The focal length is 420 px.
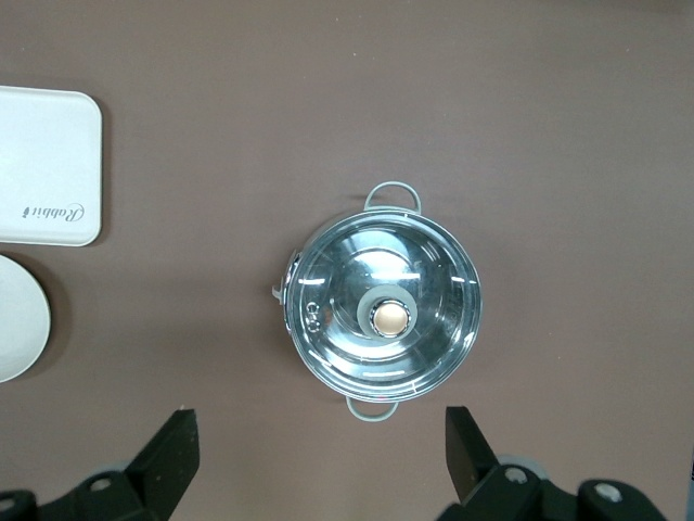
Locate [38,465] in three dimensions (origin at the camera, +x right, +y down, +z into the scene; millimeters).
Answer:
(-489, 318, 653)

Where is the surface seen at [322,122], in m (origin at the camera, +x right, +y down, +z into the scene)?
(-0.040, -0.207, 0.618)

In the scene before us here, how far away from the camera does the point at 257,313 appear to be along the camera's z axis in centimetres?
64.4

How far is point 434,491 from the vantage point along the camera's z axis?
2.260ft

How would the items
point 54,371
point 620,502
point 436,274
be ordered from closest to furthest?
point 620,502 < point 436,274 < point 54,371

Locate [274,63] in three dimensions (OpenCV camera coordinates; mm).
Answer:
(-109, -288, 606)

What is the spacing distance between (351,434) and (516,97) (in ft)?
1.91

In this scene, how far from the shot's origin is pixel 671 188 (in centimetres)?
65.2

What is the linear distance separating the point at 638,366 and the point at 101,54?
0.95 metres

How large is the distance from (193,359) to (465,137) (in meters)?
0.54

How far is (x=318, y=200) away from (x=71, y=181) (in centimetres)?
36.0

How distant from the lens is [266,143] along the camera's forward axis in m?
0.62

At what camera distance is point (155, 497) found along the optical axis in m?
0.12

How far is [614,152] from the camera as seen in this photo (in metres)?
0.64

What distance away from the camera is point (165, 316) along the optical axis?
63.9 centimetres

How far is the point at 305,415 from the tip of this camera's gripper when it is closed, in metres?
0.54

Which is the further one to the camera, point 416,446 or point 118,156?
point 416,446

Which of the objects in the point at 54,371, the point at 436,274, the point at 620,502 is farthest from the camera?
the point at 54,371

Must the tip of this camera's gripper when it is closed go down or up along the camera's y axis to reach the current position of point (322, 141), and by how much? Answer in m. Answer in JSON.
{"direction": "up", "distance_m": 0.238}

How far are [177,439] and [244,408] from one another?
1.862 feet

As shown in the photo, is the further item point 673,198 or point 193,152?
point 673,198

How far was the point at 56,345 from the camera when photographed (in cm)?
63.5

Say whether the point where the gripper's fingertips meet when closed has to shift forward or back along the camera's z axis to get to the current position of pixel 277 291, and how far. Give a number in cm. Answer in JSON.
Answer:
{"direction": "forward", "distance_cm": 42.2}

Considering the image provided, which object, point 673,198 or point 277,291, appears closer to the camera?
point 277,291

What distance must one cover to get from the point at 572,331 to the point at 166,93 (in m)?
0.72

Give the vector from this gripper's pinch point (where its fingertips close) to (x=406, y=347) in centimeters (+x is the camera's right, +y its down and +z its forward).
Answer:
(9.0, 6.1, 42.9)

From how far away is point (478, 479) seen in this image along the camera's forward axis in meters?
0.11
